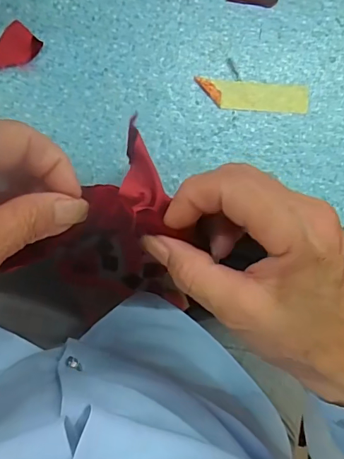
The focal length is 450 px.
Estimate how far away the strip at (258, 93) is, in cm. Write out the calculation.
Edge pixels: (196, 83), (309, 93)
True size ≈ 7.0 cm
Apparent size = √((309 − 196)² + (93 − 83)²) = 113 px
Distance from the camera = focal length × true size ÷ apparent size = 450 × 7.0 ÷ 113 = 27.9 cm
